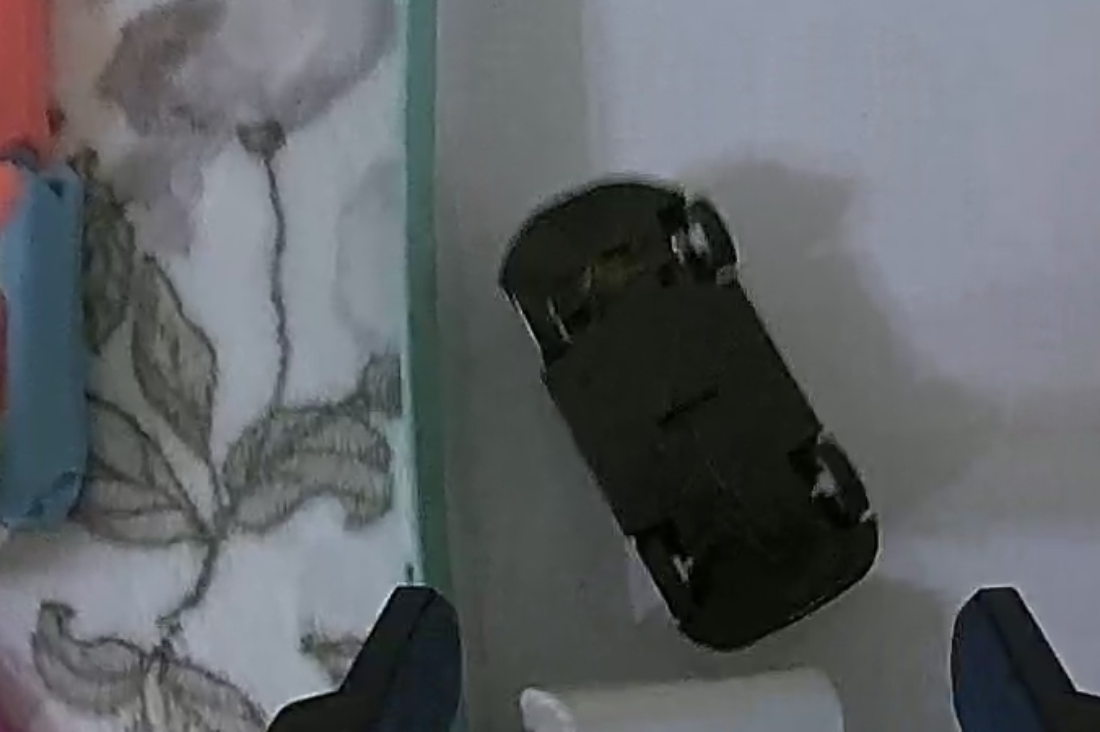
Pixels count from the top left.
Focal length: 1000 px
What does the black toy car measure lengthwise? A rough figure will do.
around 0.07 metres
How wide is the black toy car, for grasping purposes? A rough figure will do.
around 0.03 metres
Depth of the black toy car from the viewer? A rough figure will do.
around 0.15 metres
